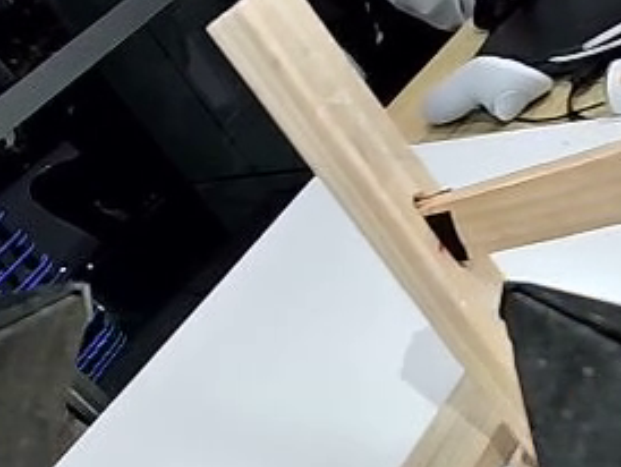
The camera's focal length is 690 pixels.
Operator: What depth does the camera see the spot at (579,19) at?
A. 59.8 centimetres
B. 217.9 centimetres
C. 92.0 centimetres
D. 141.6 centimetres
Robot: A. 59.8 centimetres
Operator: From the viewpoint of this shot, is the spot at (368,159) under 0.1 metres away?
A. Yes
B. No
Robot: B. No
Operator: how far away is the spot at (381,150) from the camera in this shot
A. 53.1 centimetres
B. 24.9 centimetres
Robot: B. 24.9 centimetres
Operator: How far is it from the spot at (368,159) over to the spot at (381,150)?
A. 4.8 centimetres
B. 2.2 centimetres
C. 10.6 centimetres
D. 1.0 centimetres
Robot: D. 1.0 centimetres
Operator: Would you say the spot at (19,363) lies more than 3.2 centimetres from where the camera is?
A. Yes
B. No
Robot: A. Yes
